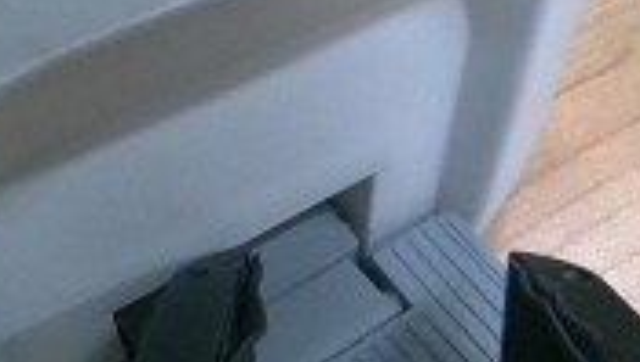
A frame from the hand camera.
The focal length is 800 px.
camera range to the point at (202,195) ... 9.3 centimeters
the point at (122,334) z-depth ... 8.5 centimeters
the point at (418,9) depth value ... 9.6 centimeters
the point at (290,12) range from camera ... 7.4 centimeters
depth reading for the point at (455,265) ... 11.1 centimeters
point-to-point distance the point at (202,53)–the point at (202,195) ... 2.6 centimeters
